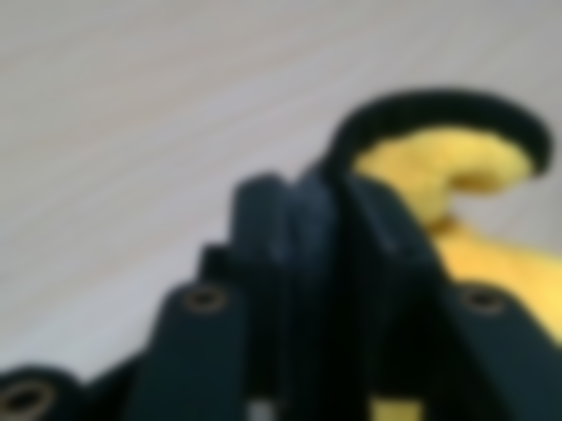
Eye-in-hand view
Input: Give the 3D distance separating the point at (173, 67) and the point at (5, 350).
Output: about 20.5 cm
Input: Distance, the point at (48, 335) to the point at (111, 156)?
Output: about 10.5 cm
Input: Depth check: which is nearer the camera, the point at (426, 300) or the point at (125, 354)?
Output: the point at (426, 300)
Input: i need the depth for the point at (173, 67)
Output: about 33.5 cm
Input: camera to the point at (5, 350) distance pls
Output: about 19.6 cm
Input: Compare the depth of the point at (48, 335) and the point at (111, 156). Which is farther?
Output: the point at (111, 156)
